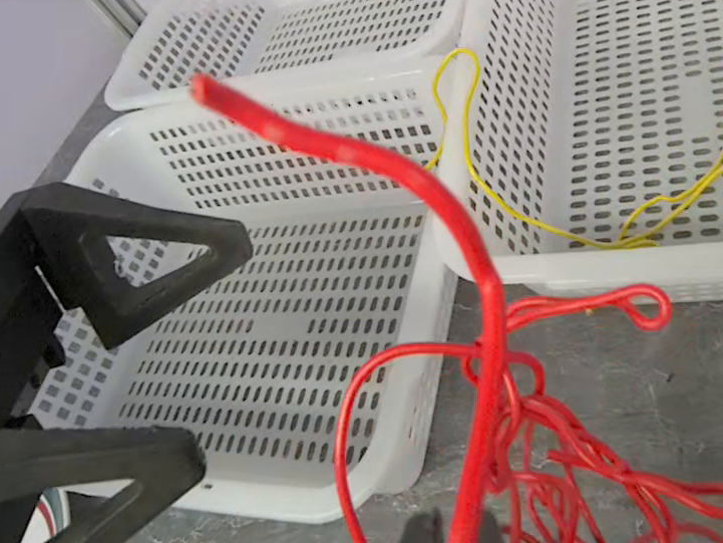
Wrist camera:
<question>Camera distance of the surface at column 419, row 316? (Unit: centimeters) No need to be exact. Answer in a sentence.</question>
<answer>Along the camera's viewing axis, the surface at column 419, row 316 is 33 centimeters out.</answer>
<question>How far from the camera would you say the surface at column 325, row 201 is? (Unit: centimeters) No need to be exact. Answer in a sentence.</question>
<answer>The depth of the surface at column 325, row 201 is 54 centimeters.</answer>
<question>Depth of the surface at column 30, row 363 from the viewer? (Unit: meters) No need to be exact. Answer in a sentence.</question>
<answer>Seen from the camera, the surface at column 30, row 363 lies at a depth of 0.27 meters.</answer>
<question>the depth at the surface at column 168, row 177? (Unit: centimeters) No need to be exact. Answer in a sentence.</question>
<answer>The range from the camera to the surface at column 168, row 177 is 60 centimeters.</answer>
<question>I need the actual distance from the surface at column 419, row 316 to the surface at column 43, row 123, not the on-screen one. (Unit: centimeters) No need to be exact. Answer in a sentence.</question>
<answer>Going straight from the surface at column 419, row 316 to the surface at column 43, row 123 covers 73 centimeters.</answer>
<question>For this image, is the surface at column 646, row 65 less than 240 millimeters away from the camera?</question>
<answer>no</answer>
